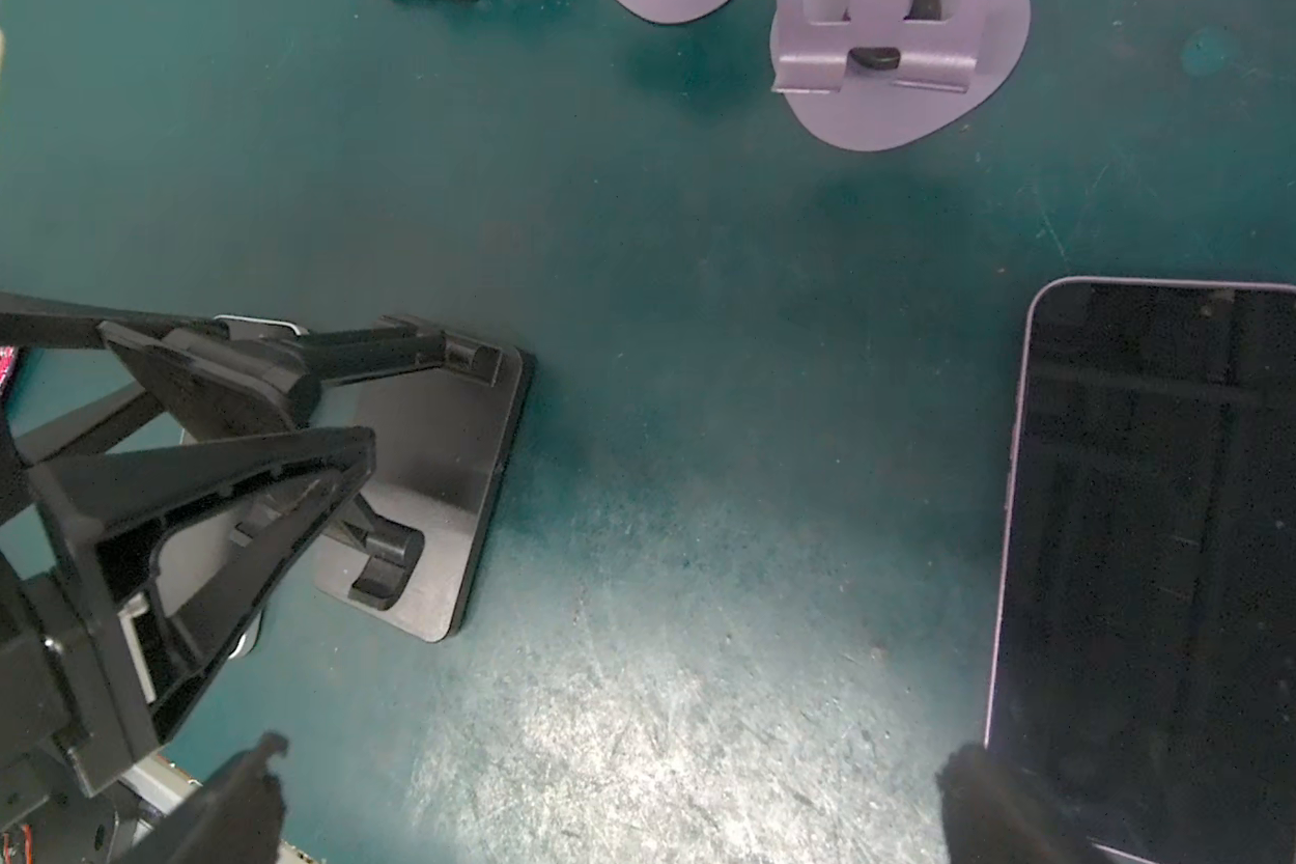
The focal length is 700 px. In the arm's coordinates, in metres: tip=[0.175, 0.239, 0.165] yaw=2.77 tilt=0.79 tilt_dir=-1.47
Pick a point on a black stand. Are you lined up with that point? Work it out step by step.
Black stand: pixel (432, 479)
Going straight down, the gripper lands at: (802, 652)
Offset right in the picture ≈ -0.144 m
Offset up in the picture ≈ 0.059 m
Picture right, in the arm's axes = (cos(yaw), sin(yaw)) = (cos(2.77), sin(2.77)) = (-0.932, 0.363)
Picture up, in the arm's axes = (-sin(yaw), cos(yaw)) = (-0.363, -0.932)
Move = offset right × picture right + offset up × picture up = -0.144 × (-0.932, 0.363) + 0.059 × (-0.363, -0.932) = (0.113, -0.107) m
Target = tip + move = (0.175, 0.239) + (0.113, -0.107) = (0.288, 0.132) m
Length of the move = √(0.113² + (-0.107)²) = 0.156 m
Lined up (within 0.02 m)? 0.156 ≥ 0.02, so no
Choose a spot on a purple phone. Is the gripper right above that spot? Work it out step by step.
Purple phone: pixel (1165, 576)
Going straight down, the gripper lands at: (802, 652)
Offset right in the picture ≈ 0.100 m
Offset up in the picture ≈ 0.023 m
Picture right, in the arm's axes = (cos(yaw), sin(yaw)) = (cos(2.77), sin(2.77)) = (-0.932, 0.363)
Picture up, in the arm's axes = (-sin(yaw), cos(yaw)) = (-0.363, -0.932)
Move = offset right × picture right + offset up × picture up = 0.100 × (-0.932, 0.363) + 0.023 × (-0.363, -0.932) = (-0.102, 0.015) m
Target = tip + move = (0.175, 0.239) + (-0.102, 0.015) = (0.073, 0.254) m
Length of the move = √((-0.102)² + 0.015²) = 0.103 m
Lined up (within 0.02 m)? 0.103 ≥ 0.02, so no
